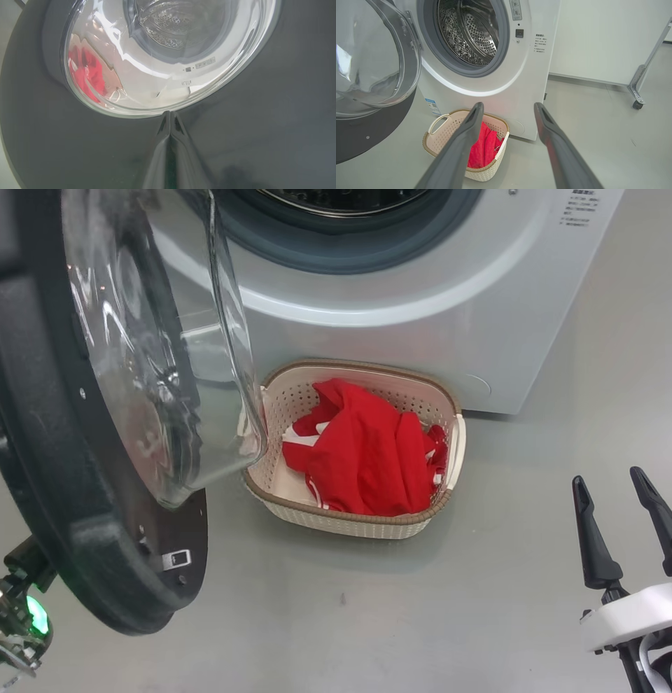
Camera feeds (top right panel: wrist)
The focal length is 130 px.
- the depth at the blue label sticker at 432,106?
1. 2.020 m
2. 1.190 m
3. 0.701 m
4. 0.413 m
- 3
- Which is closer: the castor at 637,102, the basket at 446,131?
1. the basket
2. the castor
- 1
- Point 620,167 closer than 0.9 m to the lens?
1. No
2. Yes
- 2
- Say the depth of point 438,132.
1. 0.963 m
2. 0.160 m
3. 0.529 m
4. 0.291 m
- 3
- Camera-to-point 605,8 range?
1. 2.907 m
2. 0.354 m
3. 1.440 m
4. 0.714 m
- 4
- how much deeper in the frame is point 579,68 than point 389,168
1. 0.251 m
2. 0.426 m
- 2
